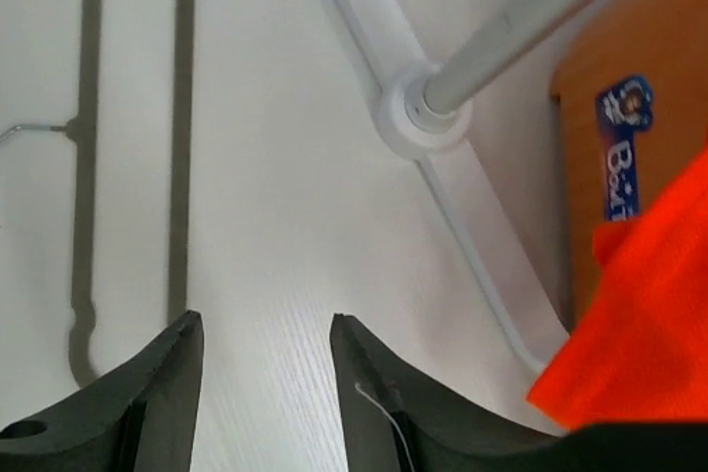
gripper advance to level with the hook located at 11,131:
202 millimetres
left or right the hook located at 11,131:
Left
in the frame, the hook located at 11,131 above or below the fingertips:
Above
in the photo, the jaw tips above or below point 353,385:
Above
